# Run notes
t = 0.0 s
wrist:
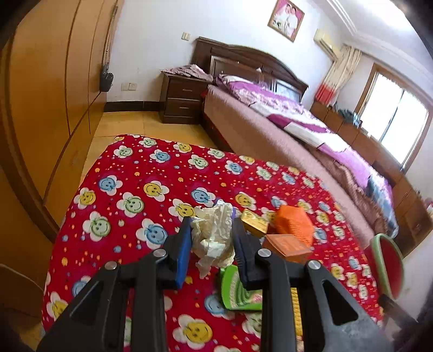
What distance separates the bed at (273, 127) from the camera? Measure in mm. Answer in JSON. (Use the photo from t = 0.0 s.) {"answer_mm": 1035}
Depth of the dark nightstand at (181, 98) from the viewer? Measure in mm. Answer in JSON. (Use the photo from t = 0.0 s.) {"answer_mm": 1480}
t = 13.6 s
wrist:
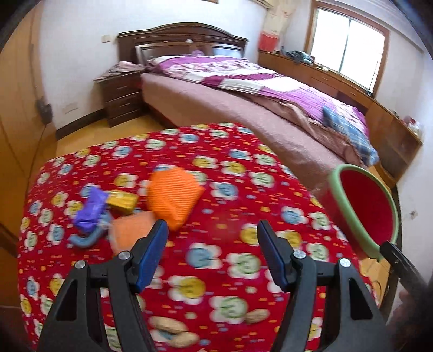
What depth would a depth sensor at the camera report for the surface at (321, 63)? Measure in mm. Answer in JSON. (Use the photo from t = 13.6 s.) {"answer_mm": 2114}
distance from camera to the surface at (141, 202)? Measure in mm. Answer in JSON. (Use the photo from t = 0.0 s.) {"answer_mm": 213}
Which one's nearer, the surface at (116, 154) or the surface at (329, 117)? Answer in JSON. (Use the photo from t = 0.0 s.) {"answer": "surface at (116, 154)"}
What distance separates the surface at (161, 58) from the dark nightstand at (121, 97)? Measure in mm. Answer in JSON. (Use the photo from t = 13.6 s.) {"answer_mm": 546}
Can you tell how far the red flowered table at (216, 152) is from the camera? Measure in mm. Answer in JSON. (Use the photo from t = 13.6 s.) {"answer_mm": 326}
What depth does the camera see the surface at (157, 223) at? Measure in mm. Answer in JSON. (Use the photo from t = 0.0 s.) {"answer_mm": 199}
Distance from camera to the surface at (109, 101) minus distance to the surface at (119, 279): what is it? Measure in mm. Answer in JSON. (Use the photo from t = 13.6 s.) {"answer_mm": 1171}
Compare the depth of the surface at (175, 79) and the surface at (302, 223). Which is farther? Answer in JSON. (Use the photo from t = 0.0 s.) {"answer": "surface at (175, 79)"}
